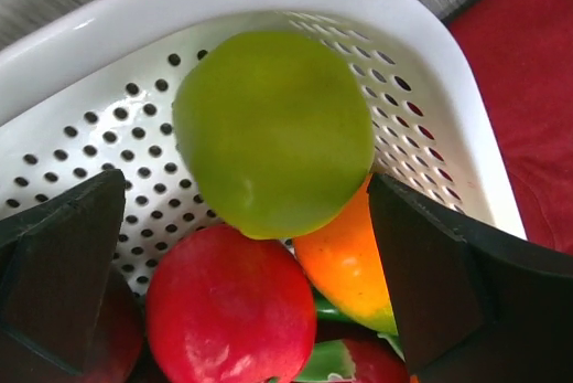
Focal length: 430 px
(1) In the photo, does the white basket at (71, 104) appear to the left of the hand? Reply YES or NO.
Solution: YES.
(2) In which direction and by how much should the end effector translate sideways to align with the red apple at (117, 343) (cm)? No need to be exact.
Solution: Approximately 5 cm left.
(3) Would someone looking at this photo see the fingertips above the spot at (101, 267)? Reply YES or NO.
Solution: YES.
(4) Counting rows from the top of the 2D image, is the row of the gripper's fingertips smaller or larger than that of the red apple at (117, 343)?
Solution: The row number is smaller for the gripper's fingertips.
